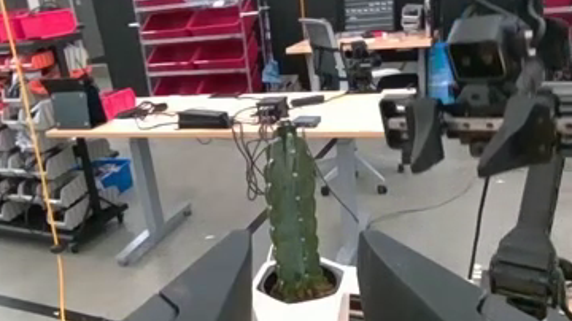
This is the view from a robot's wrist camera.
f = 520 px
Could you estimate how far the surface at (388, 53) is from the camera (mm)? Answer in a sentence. In camera coordinates, the surface at (388, 53) has a depth of 4532 millimeters.
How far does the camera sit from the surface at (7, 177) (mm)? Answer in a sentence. The surface at (7, 177) appears at a camera distance of 3032 millimeters.
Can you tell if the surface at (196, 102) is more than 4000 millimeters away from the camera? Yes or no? No.
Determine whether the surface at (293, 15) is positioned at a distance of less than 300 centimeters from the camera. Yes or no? No.
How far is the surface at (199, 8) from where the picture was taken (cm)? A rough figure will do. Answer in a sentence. Seen from the camera, the surface at (199, 8) lies at a depth of 546 centimeters.
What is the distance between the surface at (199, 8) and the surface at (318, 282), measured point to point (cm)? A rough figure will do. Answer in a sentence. A straight line from the surface at (199, 8) to the surface at (318, 282) would be 516 centimeters long.
